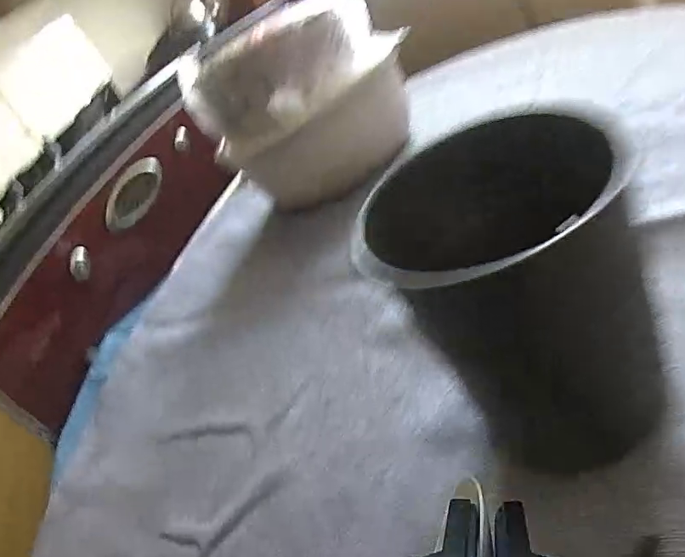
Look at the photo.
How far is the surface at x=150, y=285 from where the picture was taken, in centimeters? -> approximately 62.0 centimeters
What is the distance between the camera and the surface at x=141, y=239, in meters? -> approximately 0.626 meters
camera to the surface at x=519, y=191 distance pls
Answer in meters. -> approximately 0.160 meters
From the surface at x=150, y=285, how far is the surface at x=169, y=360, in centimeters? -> approximately 24.2 centimeters
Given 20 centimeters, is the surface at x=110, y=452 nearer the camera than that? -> no
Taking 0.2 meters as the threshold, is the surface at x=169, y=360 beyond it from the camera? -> yes
